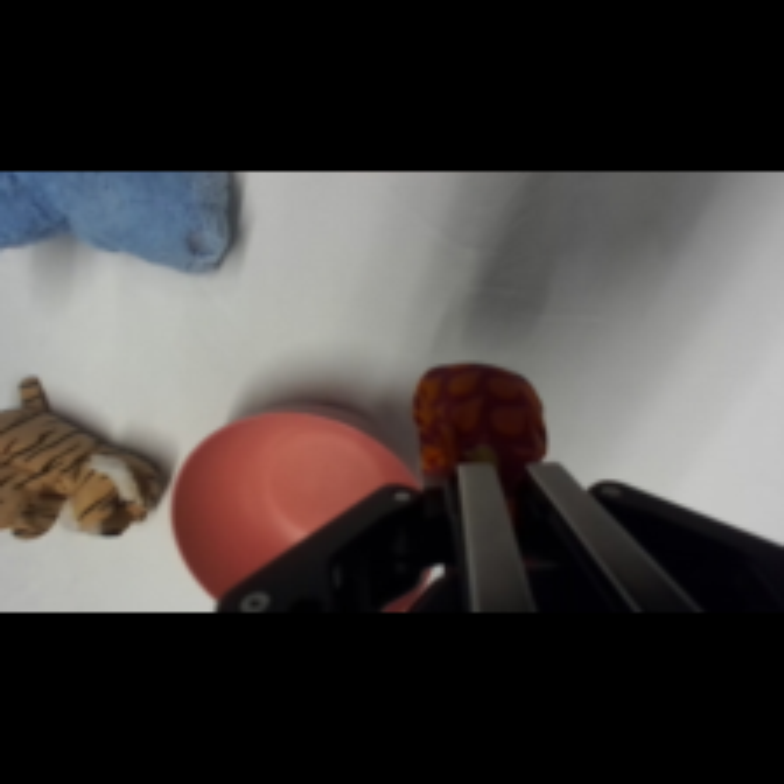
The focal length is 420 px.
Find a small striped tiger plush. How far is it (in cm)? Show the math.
Pixel: (50, 470)
Opposite edges: (17, 538), (93, 437)
Span in the image = √((93 - 17)² + (538 - 437)²) = 126 px
Physical span ≈ 8.7 cm
Distance = focal length × physical span / span in the image = 420 × 8.7 / 126 = 29.0 cm
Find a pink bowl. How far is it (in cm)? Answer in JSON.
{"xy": [264, 484], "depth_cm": 31.8}
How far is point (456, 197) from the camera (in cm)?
25.2
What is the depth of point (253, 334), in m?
0.290
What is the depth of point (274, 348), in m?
0.292
